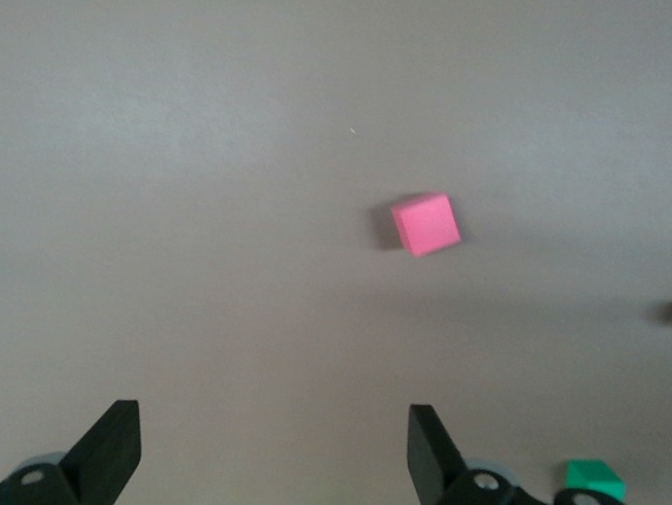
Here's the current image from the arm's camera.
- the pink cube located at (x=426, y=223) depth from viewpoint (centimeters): 55
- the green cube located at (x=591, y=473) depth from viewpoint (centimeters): 65
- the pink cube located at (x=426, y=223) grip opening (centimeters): 7
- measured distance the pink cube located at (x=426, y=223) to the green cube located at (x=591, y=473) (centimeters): 45
